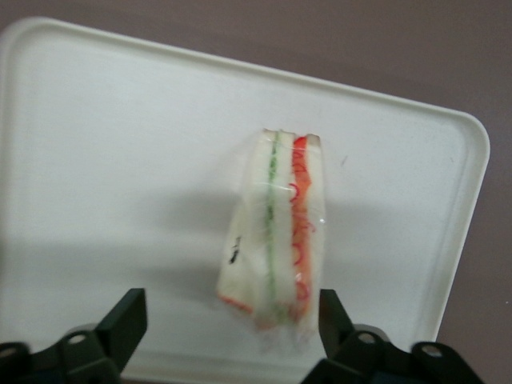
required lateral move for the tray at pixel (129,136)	Left.
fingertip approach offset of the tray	0.085 m.
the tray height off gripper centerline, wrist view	Up: 0.085 m.
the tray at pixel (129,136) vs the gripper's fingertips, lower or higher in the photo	Higher.
